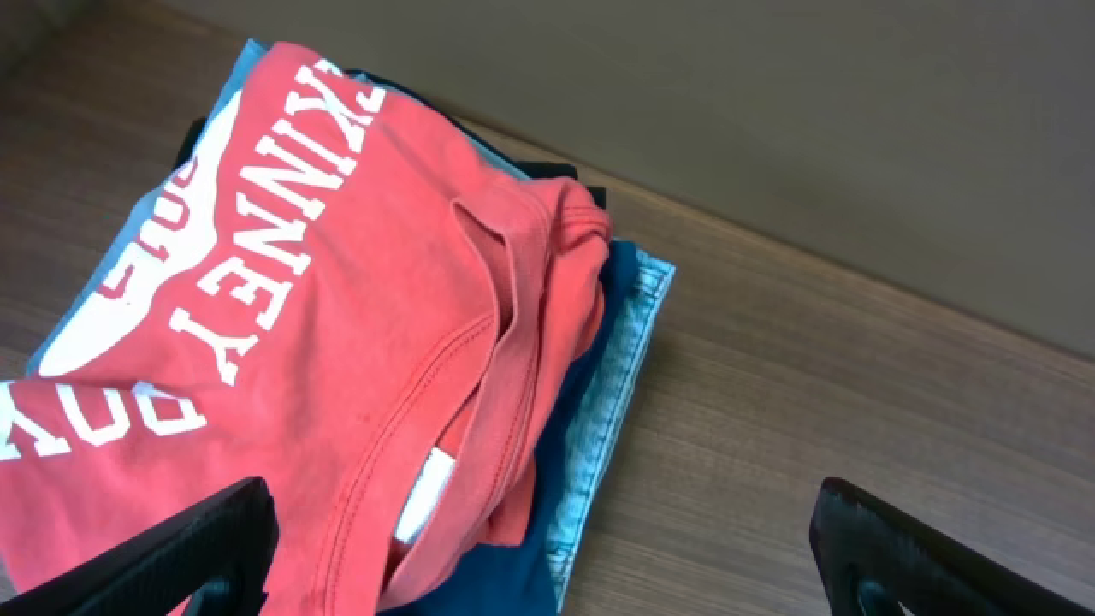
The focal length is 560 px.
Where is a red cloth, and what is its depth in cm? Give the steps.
Pixel: (404, 305)
Edge pixels: (100, 288), (530, 495)
Apparent span = sqrt((530 - 100)**2 + (495 - 288)**2) = 477 px
True span ~ 20.0 cm
Depth = focal length * true span / apparent span = 560 * 20.0 / 477 = 23.5 cm
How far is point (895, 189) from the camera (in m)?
0.341
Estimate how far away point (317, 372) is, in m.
0.210
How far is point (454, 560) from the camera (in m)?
0.202
